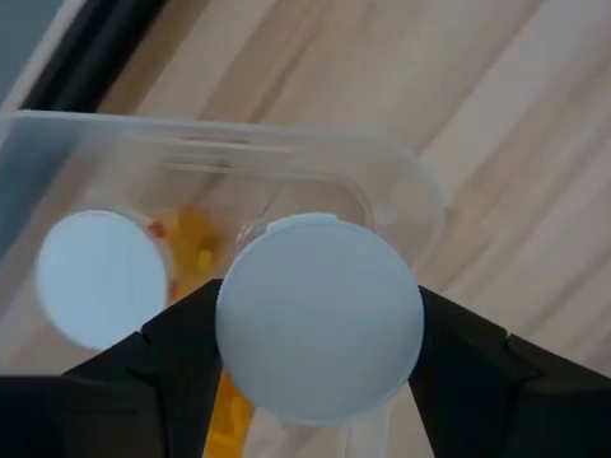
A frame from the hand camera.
Any idea how wide the white cap at 321,313 is? In m, please.
Looks like 0.042 m.
So how far away from us is the white cap at 321,313 in this picture? In m, please.
Estimated at 0.083 m.
